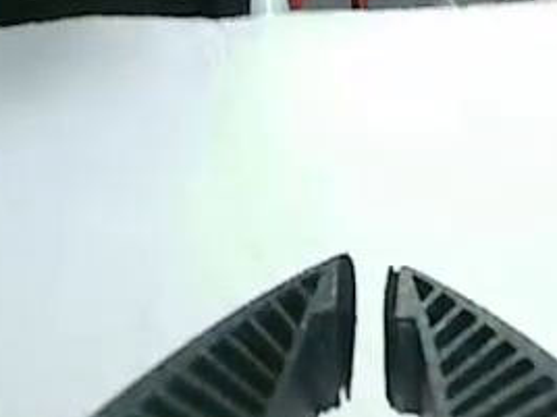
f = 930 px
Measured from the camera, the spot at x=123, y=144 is 41.6 centimetres away.
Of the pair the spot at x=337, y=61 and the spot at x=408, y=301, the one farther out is the spot at x=337, y=61.
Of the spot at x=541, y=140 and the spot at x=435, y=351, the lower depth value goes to the spot at x=435, y=351.
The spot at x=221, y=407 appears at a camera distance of 10.3 centimetres.
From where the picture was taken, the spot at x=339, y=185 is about 39.6 centimetres away.
